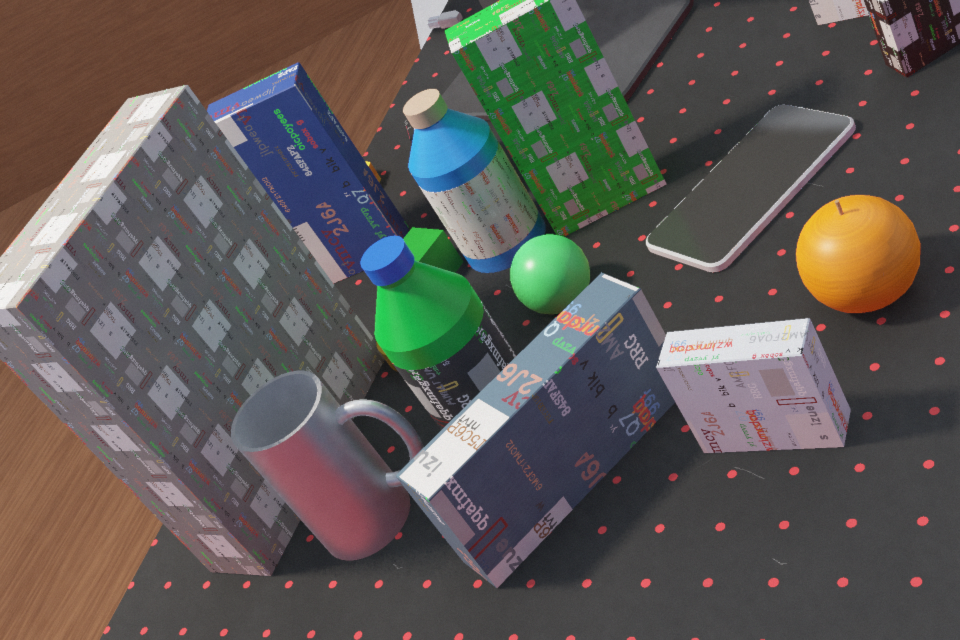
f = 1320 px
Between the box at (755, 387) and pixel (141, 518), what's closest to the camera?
The box at (755, 387)

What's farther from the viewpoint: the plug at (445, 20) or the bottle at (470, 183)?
The plug

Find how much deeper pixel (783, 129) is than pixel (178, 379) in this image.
5.2in

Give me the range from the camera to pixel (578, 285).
36.2in

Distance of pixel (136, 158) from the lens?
32.2in

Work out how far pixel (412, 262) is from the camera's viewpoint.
31.2in

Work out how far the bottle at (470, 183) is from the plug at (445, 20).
17.7in

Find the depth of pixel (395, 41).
133.9in

